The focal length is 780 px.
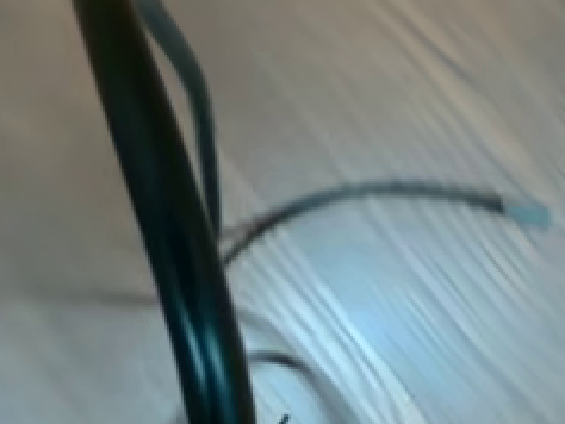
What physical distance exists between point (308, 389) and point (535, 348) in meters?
0.117

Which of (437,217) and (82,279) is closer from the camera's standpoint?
(82,279)

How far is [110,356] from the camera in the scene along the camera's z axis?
367 millimetres

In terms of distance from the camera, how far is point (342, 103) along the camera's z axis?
38.4 cm

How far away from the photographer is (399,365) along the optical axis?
0.386m

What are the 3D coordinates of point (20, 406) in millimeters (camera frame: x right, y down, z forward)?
(-124, 92, 361)

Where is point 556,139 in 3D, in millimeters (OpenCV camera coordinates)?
(139, -37, 399)

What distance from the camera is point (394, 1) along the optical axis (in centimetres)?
38.9

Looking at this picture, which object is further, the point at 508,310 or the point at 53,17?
the point at 508,310

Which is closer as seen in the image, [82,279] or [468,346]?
[82,279]

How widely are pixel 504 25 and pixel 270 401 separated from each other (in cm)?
22.2

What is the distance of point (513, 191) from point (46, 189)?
0.757 feet

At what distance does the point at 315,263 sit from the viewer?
38.1 centimetres

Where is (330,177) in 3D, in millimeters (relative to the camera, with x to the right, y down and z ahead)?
(23, -17, 383)

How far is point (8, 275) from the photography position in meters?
0.361

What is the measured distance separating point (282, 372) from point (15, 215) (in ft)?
0.487

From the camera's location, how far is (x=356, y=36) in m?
0.386

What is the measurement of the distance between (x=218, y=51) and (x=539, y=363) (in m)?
0.225

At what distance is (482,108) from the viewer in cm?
39.4

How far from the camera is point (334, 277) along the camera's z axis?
0.382m

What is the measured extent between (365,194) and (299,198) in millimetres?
33
